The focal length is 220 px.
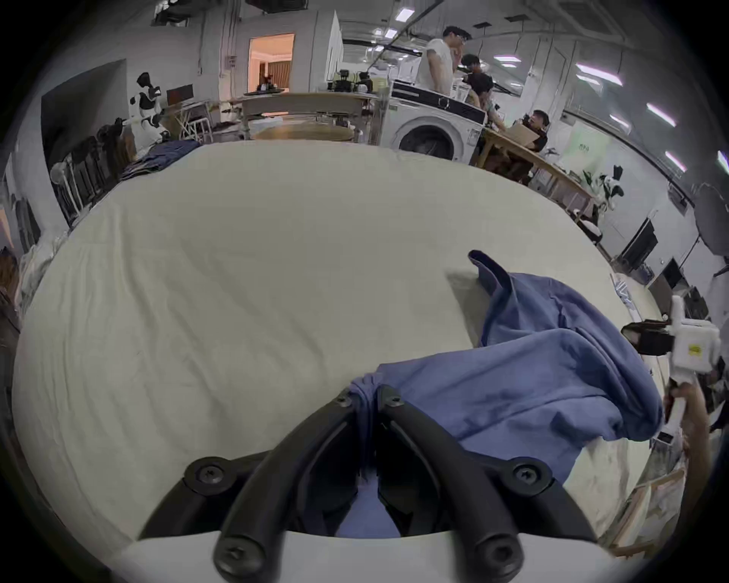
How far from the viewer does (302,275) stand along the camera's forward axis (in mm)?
225

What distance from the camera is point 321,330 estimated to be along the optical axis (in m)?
0.190

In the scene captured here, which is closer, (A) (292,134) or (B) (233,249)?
(B) (233,249)

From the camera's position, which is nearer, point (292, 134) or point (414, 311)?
point (414, 311)

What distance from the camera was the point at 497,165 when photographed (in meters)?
1.658

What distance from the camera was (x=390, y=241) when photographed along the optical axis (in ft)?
0.942

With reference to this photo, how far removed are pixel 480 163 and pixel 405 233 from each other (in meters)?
1.362

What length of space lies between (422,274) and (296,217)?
191 mm

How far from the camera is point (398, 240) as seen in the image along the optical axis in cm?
29.1

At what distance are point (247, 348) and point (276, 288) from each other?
7.0 cm

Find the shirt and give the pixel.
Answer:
[513,379]

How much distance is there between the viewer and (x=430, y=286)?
24.6 cm

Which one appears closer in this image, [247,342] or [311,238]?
[247,342]

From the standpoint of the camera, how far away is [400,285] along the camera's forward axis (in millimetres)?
239

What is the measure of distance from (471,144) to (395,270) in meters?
1.313

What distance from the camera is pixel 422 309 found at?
0.223 meters

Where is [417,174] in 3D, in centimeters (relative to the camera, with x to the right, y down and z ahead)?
(13.9, -30.8, 50.2)

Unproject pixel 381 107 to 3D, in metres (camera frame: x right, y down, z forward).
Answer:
(0.091, -1.032, 0.924)
